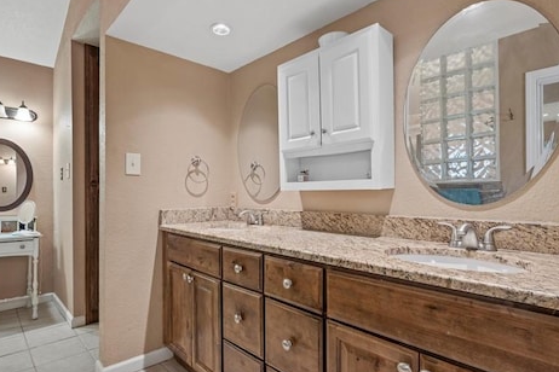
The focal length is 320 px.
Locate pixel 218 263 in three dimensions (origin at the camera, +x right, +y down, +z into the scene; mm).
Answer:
(-312, 392, 1567)

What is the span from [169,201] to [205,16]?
115 cm

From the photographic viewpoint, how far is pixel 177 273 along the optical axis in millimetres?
1886

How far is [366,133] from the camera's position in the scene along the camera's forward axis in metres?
1.52

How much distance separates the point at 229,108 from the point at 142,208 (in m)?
1.05

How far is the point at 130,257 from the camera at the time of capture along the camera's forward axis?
74.8 inches

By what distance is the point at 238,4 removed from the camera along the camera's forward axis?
1.62 m

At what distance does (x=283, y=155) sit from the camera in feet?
6.31

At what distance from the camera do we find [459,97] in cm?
142

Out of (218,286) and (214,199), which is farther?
(214,199)

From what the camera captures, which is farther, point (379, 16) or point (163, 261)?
point (163, 261)

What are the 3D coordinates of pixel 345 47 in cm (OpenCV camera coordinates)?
(31, -66, 156)

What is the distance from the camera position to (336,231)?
5.85 feet

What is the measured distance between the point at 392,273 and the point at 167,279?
1.53 meters

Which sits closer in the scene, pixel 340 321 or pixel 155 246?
pixel 340 321

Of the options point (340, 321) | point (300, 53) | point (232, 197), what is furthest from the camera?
point (232, 197)

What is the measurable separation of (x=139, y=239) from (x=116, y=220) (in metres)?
0.19

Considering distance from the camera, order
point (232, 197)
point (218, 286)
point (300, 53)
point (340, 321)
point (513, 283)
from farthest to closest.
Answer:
point (232, 197)
point (300, 53)
point (218, 286)
point (340, 321)
point (513, 283)

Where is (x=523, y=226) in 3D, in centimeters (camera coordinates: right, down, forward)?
(87, 15, 122)

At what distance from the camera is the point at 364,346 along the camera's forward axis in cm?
101

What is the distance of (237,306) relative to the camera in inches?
57.3

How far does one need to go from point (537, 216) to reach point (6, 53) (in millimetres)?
4220

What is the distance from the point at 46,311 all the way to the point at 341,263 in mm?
3201
